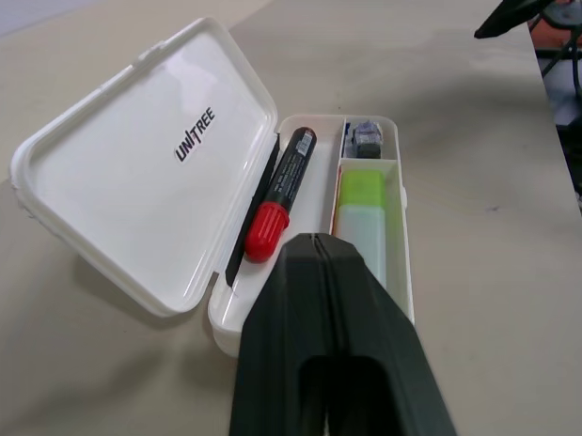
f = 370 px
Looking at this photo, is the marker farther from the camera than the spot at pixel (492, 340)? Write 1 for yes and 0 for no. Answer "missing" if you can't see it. 1
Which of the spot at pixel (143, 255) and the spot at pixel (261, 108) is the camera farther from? The spot at pixel (261, 108).
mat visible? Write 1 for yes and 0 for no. 0
